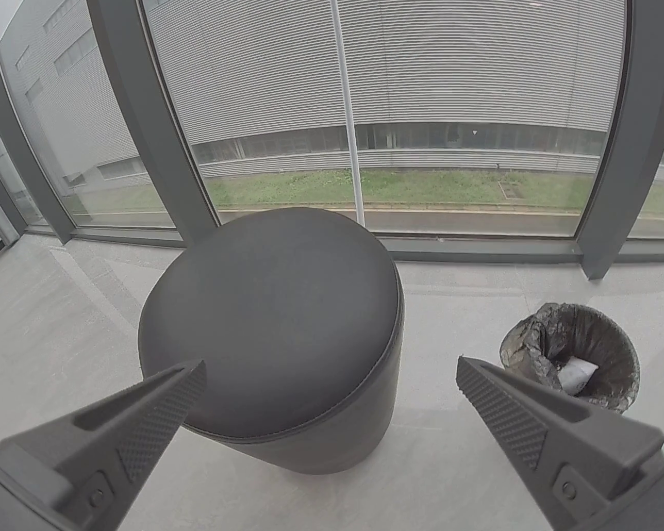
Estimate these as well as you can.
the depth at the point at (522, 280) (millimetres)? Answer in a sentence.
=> The depth of the point at (522, 280) is 753 mm.
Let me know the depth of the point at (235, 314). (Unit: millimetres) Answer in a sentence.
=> Looking through the camera, the point at (235, 314) is about 265 mm away.
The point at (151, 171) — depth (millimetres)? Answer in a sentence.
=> The picture puts the point at (151, 171) at a depth of 760 mm.
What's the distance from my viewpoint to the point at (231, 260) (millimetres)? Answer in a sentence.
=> From the look of it, the point at (231, 260) is 325 mm from the camera.
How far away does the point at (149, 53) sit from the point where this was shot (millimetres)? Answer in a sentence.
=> Measured from the camera, the point at (149, 53) is 586 mm away.
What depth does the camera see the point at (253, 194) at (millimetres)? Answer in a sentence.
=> From the viewpoint of this photo, the point at (253, 194) is 950 mm away.
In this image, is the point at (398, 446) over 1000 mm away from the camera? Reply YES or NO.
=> NO
